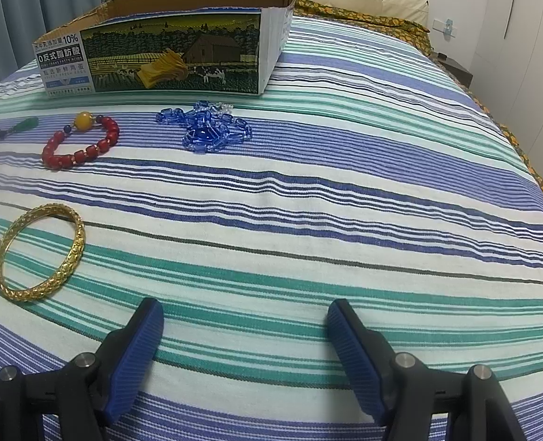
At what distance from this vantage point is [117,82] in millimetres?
245

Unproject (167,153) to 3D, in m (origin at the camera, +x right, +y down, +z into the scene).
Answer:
(-0.071, -0.046, 0.185)

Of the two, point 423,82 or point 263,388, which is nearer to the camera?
point 263,388

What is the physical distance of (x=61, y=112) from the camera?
22.8cm

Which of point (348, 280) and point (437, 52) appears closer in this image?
point (348, 280)

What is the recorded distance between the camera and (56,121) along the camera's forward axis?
8.51 inches

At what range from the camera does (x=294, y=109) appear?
9.22 inches

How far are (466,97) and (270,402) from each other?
18.46 inches

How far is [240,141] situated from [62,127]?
0.177 metres

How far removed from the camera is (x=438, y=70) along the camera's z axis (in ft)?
1.364

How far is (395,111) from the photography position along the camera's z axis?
0.841 ft

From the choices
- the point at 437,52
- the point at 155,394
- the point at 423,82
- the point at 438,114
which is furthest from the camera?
the point at 437,52

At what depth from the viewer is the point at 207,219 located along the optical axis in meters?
0.150

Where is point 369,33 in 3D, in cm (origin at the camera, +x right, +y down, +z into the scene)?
(24.0, -43.5, 54.3)

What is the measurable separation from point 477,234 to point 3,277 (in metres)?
0.294

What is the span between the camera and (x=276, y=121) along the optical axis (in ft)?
0.722

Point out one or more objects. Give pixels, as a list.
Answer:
- gold bangle (39, 252)

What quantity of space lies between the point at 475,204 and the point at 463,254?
6.0 centimetres
